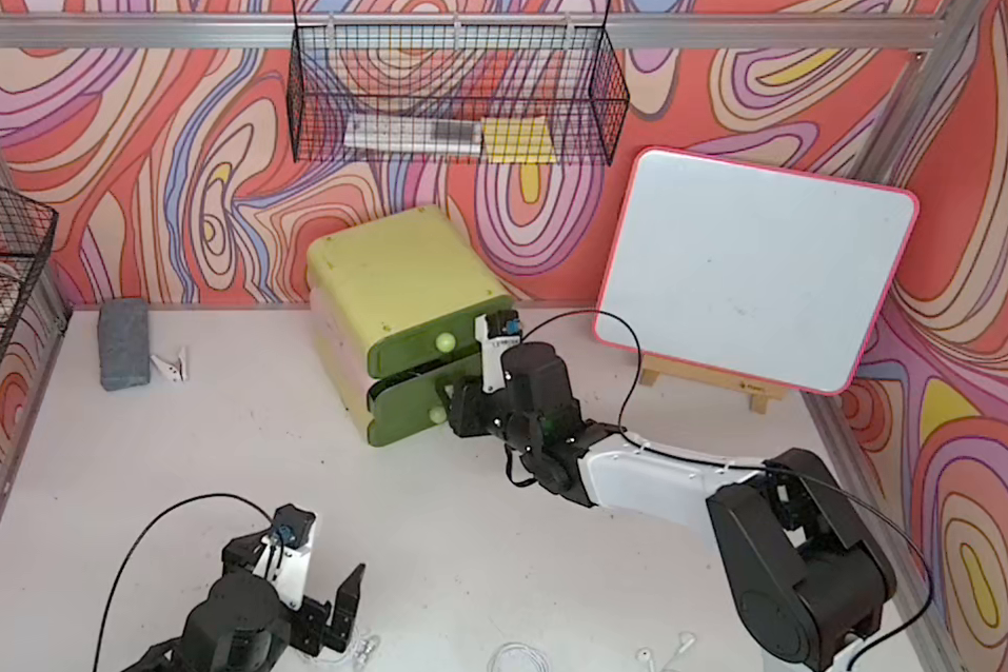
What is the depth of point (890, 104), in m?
0.987
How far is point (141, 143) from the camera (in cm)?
104.3
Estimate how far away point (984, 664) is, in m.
0.884
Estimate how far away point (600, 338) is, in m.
1.110
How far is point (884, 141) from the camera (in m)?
1.007
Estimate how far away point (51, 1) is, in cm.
89.9
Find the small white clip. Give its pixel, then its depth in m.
(177, 370), 1.116 m
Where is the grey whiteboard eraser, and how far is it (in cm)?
(124, 349), 113.7 cm
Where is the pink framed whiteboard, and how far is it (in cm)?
(776, 276), 107.3 cm
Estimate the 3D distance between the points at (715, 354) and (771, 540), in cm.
60.9
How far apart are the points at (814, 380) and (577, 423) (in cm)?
47.6
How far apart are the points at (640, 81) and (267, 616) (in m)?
0.799
